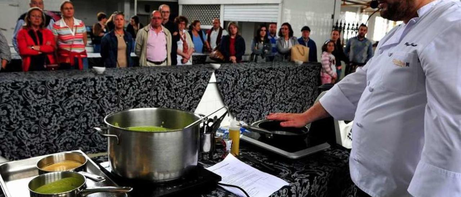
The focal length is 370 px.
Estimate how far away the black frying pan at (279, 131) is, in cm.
148.6
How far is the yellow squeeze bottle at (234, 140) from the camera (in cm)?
145.4
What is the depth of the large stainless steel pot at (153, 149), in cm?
100.5
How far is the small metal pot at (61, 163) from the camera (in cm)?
115.2
